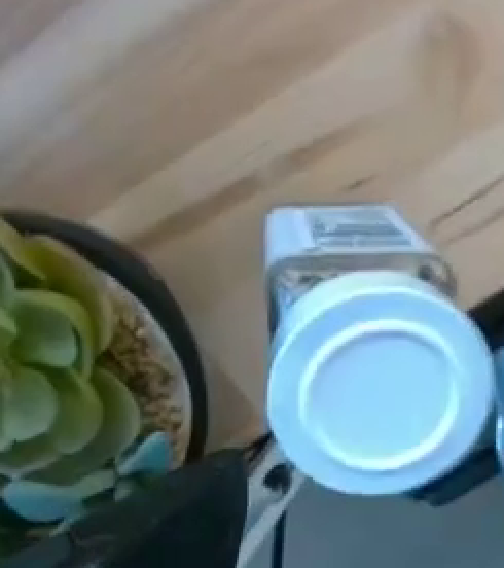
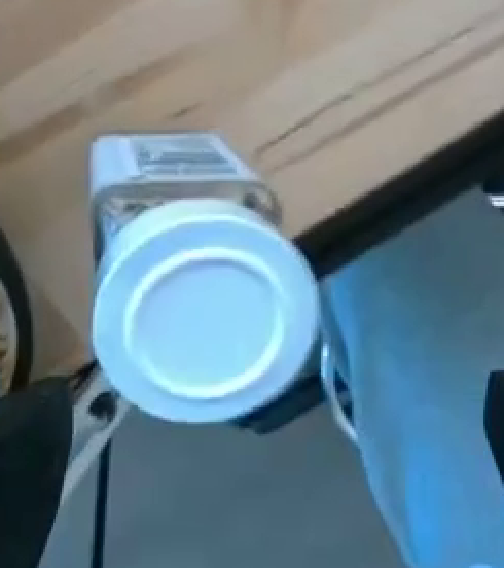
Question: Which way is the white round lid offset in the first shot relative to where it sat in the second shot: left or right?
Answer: right

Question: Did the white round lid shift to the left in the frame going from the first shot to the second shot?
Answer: yes

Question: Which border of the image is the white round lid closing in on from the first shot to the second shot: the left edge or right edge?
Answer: left edge

